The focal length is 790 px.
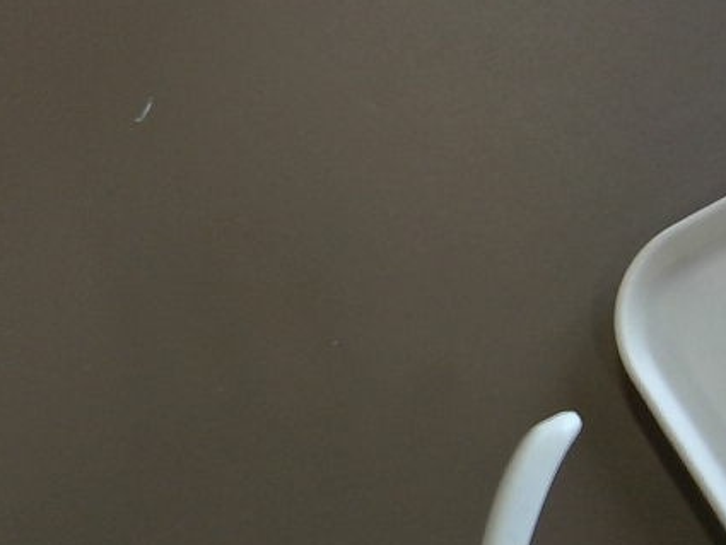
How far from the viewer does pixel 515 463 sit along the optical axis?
0.222 metres

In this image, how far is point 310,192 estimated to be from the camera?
0.287m

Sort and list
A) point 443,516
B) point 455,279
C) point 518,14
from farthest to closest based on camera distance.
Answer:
point 518,14, point 455,279, point 443,516

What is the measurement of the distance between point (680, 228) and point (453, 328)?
0.077m

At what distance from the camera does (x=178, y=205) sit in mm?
301

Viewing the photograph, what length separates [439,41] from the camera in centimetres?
29.0

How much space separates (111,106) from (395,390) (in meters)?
0.166

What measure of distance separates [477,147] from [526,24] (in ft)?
0.164

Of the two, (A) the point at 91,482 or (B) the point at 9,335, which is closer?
(A) the point at 91,482

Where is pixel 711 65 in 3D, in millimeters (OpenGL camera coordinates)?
(116, 69, -259)

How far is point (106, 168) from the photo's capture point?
315 millimetres

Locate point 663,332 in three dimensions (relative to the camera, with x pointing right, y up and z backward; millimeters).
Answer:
(91, -18, -236)

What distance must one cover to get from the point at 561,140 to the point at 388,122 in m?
0.062

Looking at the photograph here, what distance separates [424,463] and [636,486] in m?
0.064

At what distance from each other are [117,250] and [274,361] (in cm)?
7.9

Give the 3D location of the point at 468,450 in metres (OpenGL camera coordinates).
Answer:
(0.033, -0.056, -0.246)

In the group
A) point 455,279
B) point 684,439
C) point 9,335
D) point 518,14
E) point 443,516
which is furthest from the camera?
point 9,335

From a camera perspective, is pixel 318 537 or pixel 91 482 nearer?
pixel 318 537

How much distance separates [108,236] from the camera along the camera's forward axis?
1.003 ft

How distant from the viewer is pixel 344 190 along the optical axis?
284mm

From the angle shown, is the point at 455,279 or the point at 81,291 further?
the point at 81,291

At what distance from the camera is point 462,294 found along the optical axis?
0.261 meters

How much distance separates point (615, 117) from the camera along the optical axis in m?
0.263
